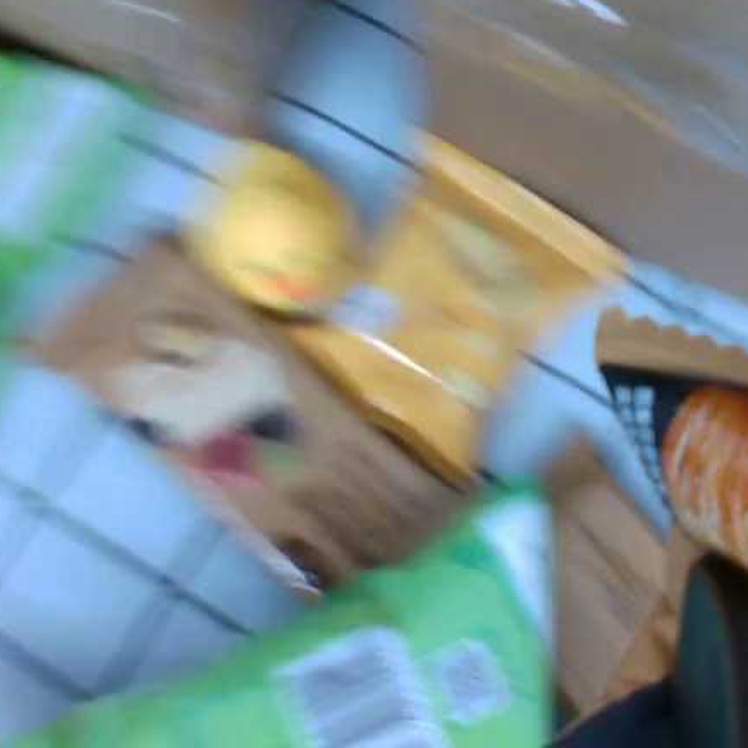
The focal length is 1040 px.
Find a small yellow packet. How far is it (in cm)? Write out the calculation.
Location: (480, 262)
Endpoints: (370, 417), (530, 193)
Size in pixels = √((530 - 370)² + (417 - 193)²) = 275 px
Real size ≈ 8.8 cm
Distance from the camera = focal length · real size / size in pixels = 1040 · 8.8 / 275 = 33.3 cm
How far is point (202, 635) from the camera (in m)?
0.324
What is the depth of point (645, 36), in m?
0.220
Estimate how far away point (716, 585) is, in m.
0.107
